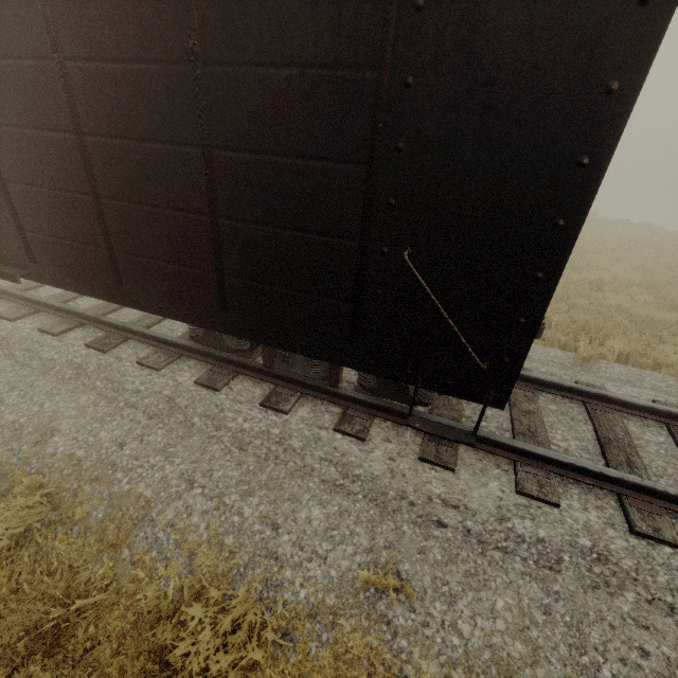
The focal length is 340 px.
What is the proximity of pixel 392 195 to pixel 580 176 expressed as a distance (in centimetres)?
108

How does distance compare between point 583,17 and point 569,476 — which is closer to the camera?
point 583,17

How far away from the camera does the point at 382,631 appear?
2.55 m

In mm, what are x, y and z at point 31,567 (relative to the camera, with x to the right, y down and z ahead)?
(-2825, 2095, 3111)

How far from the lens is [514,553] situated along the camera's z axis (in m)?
3.04

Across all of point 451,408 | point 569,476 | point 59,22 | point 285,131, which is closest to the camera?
point 285,131

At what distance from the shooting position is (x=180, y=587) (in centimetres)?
286

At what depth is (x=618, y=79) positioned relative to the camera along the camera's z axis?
170 cm

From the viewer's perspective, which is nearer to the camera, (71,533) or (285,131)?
(285,131)

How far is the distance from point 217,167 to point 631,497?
493 centimetres

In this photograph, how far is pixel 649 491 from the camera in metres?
3.34

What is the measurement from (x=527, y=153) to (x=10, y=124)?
14.6 ft

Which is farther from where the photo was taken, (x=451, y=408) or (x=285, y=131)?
(x=451, y=408)

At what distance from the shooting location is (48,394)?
14.2 ft

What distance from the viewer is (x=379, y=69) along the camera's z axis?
199cm

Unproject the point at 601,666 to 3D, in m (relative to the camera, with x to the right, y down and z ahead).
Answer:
(1.87, 2.34, 2.42)

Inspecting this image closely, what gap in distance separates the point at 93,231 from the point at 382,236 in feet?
9.86

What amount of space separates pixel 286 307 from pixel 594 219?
23.7m

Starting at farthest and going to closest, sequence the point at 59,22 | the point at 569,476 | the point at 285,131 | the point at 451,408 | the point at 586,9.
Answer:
the point at 451,408
the point at 569,476
the point at 59,22
the point at 285,131
the point at 586,9

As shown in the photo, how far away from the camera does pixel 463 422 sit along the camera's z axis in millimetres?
4250

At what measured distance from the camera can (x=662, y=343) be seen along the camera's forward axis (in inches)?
309

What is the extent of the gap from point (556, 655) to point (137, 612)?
328cm

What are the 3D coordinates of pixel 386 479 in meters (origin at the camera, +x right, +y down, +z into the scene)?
(0.49, 1.45, 3.50)
